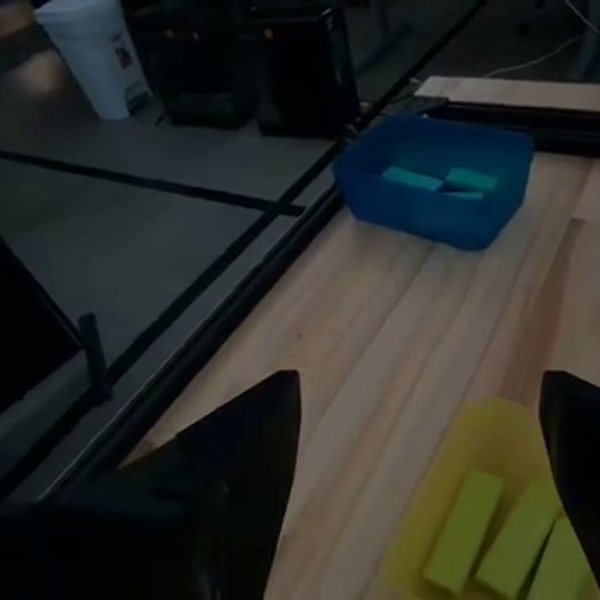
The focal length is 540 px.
> Is the pixel column number of the yellow-green block located at x=505, y=569 higher than that of the image's centre column?
Options: yes | no
yes
> When laying out callouts, which side of the yellow-green block located at x=505, y=569, left or right, is nearer the gripper?
Options: left | right
left
> If I pad the canvas so the yellow bin located at x=494, y=440 ends up centred, which side needs no padding, left or right?
Options: left | right
left
